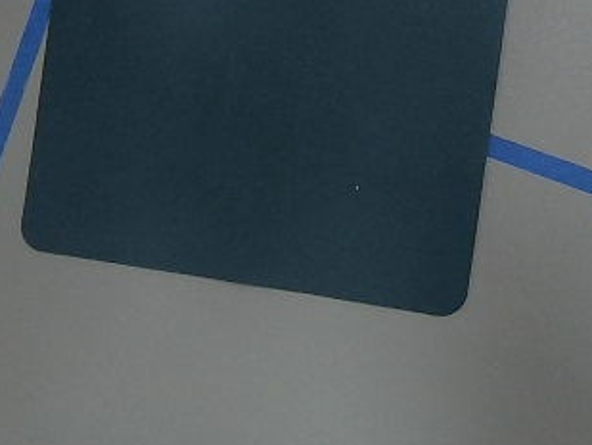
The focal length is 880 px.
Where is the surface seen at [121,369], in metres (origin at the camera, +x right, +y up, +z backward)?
(-0.079, -0.066, -0.430)

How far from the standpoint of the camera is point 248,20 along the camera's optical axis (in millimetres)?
401

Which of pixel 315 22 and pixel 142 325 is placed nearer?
pixel 315 22

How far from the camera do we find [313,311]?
1.333 ft

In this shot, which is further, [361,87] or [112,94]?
[112,94]

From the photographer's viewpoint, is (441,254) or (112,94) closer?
(441,254)

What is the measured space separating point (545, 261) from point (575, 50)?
0.305 feet

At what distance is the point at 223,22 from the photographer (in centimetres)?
40.4

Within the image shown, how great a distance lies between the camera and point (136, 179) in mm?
420

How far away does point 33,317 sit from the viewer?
17.28 inches

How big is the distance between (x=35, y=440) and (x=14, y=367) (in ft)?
0.115

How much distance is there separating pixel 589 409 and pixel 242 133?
0.643ft

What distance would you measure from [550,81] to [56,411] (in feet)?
0.895

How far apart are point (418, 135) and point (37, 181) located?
0.180m

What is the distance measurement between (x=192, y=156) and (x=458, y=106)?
0.124 m

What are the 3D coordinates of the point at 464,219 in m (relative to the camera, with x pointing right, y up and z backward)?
(0.074, 0.001, -0.385)

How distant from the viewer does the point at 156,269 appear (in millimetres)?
422

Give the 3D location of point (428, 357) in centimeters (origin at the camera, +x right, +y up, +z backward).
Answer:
(5.9, -6.0, -39.5)

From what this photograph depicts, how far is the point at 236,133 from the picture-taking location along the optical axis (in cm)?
40.7

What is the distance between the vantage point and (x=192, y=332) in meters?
0.421

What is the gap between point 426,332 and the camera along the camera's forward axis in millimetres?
394
